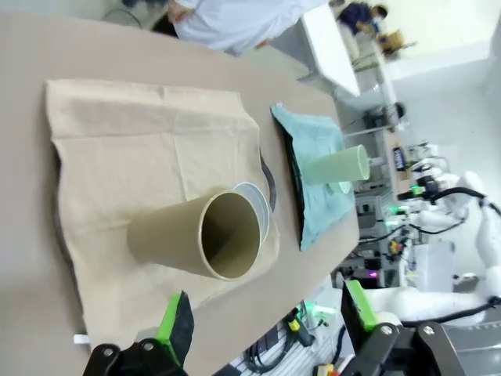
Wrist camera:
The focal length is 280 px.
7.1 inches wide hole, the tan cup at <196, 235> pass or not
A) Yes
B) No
A
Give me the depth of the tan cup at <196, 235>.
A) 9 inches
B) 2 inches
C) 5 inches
A
